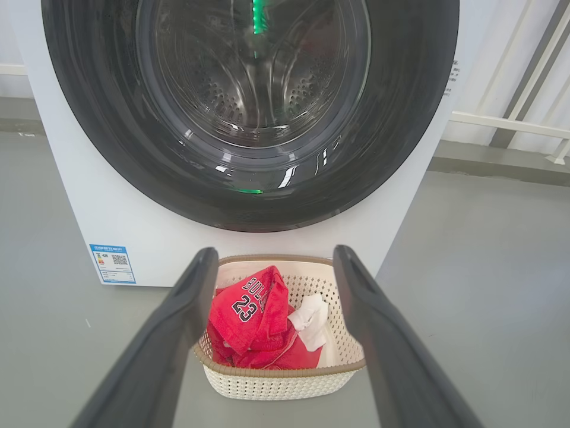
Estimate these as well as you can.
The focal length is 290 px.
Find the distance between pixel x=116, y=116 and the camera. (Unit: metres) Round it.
0.38
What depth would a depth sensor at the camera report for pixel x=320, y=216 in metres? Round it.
0.49
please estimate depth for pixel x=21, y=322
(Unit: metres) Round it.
0.55
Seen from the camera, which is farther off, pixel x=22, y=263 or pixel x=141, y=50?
pixel x=22, y=263
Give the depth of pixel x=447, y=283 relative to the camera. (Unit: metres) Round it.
0.78
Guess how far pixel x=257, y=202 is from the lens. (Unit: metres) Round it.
0.47
